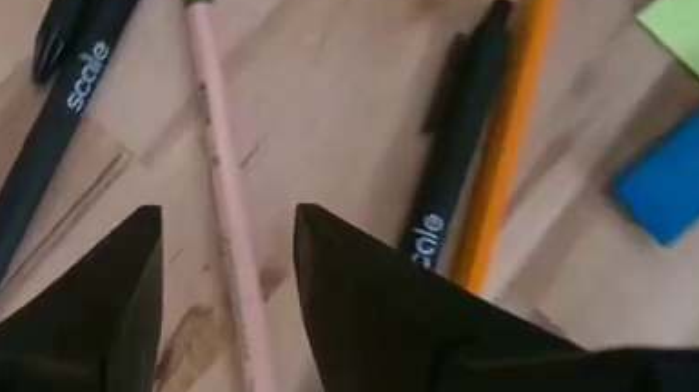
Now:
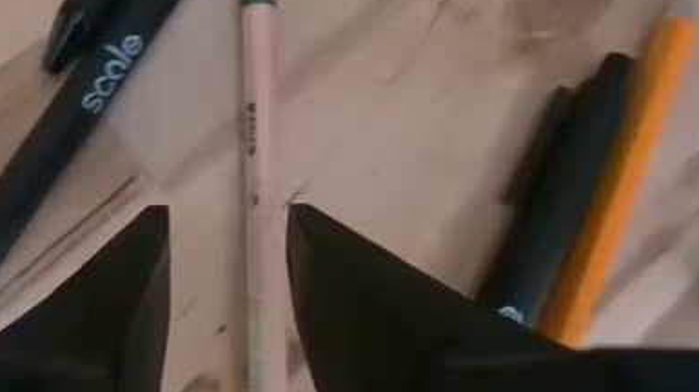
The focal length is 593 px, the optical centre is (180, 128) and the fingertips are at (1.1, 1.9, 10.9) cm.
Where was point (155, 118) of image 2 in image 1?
[128, 106]
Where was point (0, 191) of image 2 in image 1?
[13, 183]
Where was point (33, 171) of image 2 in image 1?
[36, 163]
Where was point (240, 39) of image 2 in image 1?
[187, 33]
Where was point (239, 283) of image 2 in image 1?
[215, 229]
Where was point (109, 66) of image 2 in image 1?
[84, 71]
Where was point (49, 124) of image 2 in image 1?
[43, 126]
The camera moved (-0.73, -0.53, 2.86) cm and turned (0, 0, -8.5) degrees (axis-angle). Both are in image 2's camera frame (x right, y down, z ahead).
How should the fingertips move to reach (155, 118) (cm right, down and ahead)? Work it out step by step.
Same point in image 1: (128, 106)
Lens distortion: small
Without the rotation = (128, 106) rotated by (0, 0, 8.5) degrees = (132, 99)
Shift in x = 132 - 155 = -23 px
Pixels from centre = 132 - 180 = -48 px
Depth = (focal length · move right - pixels from centre · move ahead) / shift = (593 · (-0.73) - (-48) · 2.86) / (-23) = (-432.89 - (-137.28)) / (-23) = -295.61 / (-23) = 12.9 cm
Right of the camera = (x - centre x) · depth / focal length = (155 - 180) · 12.9 / 593 = -0.5 cm
Down from the camera = (y - centre y) · depth / focal length = (118 - 128) · 12.9 / 593 = -0.2 cm
From the fingertips = (right, down, depth) - fingertips = (-0.5, -0.2, 12.9) - (1.1, 1.9, 10.9) = (-1.6, -2.1, 2.0) cm
Would the fingertips close on that exact spot? no
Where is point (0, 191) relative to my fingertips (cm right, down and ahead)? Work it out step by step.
Same point in image 1: (13, 183)
Lens distortion: small
Without the rotation = (13, 183) rotated by (0, 0, 8.5) degrees = (7, 158)
Shift in y = 158 - 191 = -33 px
Pixels from centre = 158 - 128 = 30 px
Depth = (focal length · move down - pixels from centre · move ahead) / shift = (593 · (-0.53) - 30 · 2.86) / (-33) = (-314.29 - 85.8) / (-33) = -400.09 / (-33) = 12.1 cm
Right of the camera = (x - centre x) · depth / focal length = (0 - 180) · 12.1 / 593 = -3.7 cm
Down from the camera = (y - centre y) · depth / focal length = (191 - 128) · 12.1 / 593 = 1.3 cm
From the fingertips = (right, down, depth) - fingertips = (-3.7, 1.3, 12.1) - (1.1, 1.9, 10.9) = (-4.8, -0.6, 1.2) cm
Would the fingertips close on that exact spot? maybe
